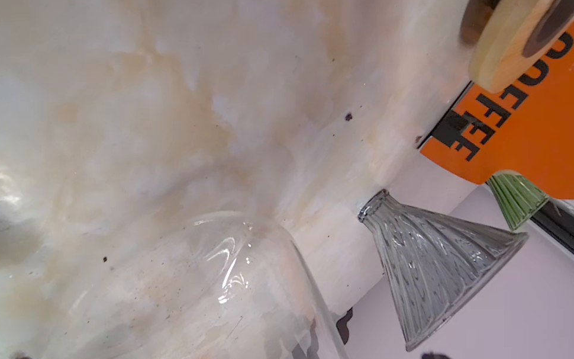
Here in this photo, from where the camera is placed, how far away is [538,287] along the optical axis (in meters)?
0.84

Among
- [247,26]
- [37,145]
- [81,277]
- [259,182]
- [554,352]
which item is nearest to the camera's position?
[37,145]

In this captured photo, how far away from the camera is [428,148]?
30.6 centimetres

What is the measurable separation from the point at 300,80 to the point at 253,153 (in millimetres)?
30

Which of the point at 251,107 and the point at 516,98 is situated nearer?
the point at 251,107

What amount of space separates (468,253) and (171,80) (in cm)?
23.3

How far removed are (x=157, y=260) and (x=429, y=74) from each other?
16.2 cm

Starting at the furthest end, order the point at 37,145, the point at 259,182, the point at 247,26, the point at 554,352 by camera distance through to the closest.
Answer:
1. the point at 554,352
2. the point at 259,182
3. the point at 247,26
4. the point at 37,145

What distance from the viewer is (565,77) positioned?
0.848 ft

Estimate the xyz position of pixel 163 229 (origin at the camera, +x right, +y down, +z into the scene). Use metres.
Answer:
(-0.045, 0.016, 0.137)

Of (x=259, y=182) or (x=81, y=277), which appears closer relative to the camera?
(x=81, y=277)

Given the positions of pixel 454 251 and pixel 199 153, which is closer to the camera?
pixel 199 153

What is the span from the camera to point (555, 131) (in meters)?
0.27

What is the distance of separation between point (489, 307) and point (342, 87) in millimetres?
810

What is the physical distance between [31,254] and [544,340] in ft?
3.01

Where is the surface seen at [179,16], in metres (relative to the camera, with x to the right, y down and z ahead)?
(-0.024, -0.033, 0.082)

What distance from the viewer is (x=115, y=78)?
81mm

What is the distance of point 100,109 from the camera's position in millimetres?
84

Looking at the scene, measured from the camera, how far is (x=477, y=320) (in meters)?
0.84

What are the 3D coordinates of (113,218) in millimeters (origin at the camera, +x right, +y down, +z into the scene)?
(-53, 11, 113)

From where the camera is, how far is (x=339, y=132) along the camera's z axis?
0.622 feet

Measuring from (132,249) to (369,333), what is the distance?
0.80m

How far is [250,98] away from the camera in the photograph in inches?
4.76
